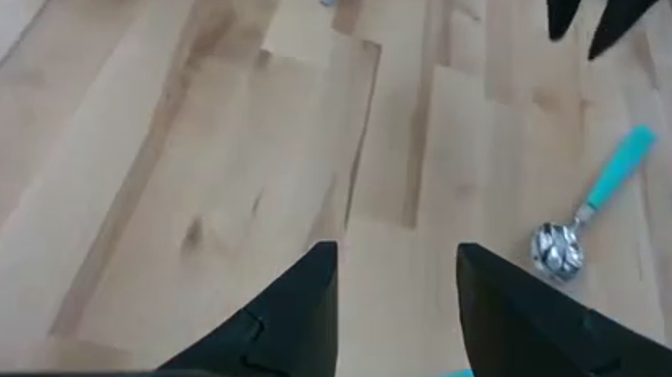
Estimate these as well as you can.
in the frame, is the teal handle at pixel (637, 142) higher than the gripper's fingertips yes
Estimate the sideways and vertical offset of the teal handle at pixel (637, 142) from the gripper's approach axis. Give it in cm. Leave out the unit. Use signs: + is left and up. -21.9, -6.6
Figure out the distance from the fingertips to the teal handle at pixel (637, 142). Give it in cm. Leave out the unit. 38.5
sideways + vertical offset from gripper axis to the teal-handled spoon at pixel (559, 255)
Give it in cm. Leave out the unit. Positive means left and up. -12.3, -11.1
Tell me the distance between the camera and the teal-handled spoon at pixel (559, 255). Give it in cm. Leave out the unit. 33.8
